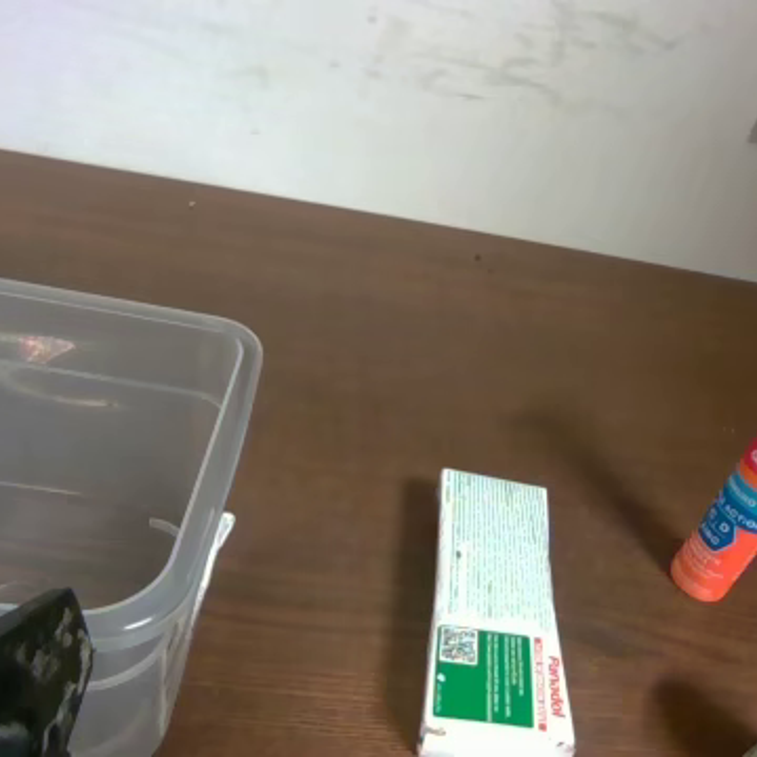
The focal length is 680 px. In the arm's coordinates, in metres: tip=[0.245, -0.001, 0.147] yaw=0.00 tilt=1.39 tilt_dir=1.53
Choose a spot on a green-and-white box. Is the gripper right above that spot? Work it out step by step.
Green-and-white box: at (497, 697)
Spot straight below the gripper: below the picture
Offset right in the picture ≈ 0.056 m
Offset up in the picture ≈ 0.068 m
Picture right, in the arm's axes = (cos(yaw), sin(yaw)) = (cos(0.00), sin(0.00)) = (1.000, 0.000)
Picture up, in the arm's axes = (-sin(yaw), cos(yaw)) = (0.000, 1.000)
Move = offset right × picture right + offset up × picture up = 0.056 × (1.000, 0.000) + 0.068 × (0.000, 1.000) = (0.056, 0.068) m
Target = tip + move = (0.245, -0.001) + (0.056, 0.068) = (0.301, 0.067) m
Length of the move = √(0.056² + 0.068²) = 0.088 m
Lined up (within 0.02 m)? 0.088 ≥ 0.02, so no
